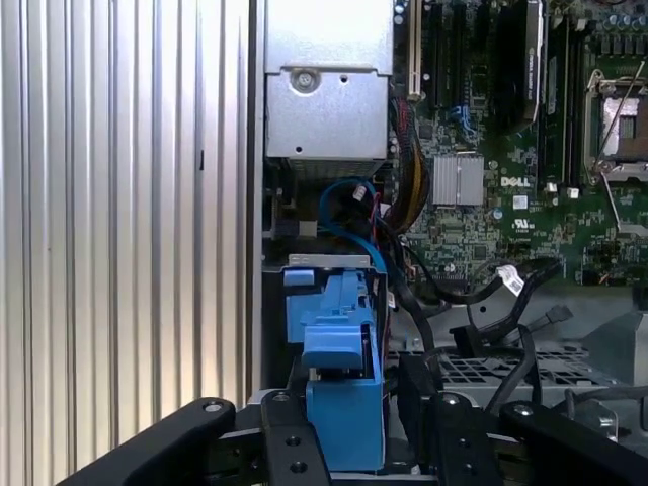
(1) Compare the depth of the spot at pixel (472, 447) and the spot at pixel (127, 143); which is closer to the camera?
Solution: the spot at pixel (472, 447)
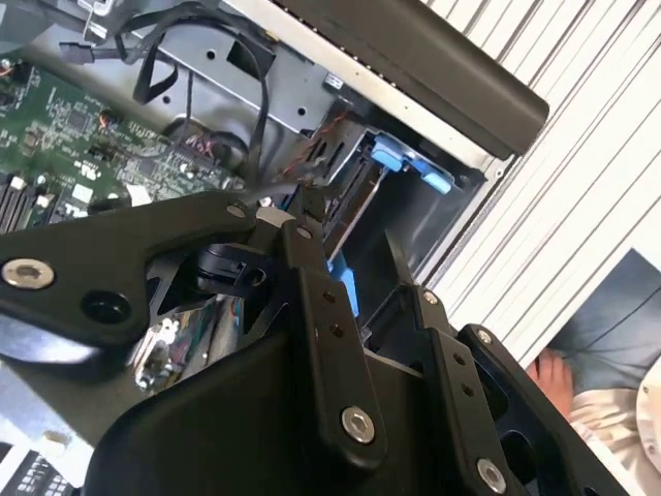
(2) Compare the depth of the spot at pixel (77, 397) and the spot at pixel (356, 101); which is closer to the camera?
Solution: the spot at pixel (77, 397)
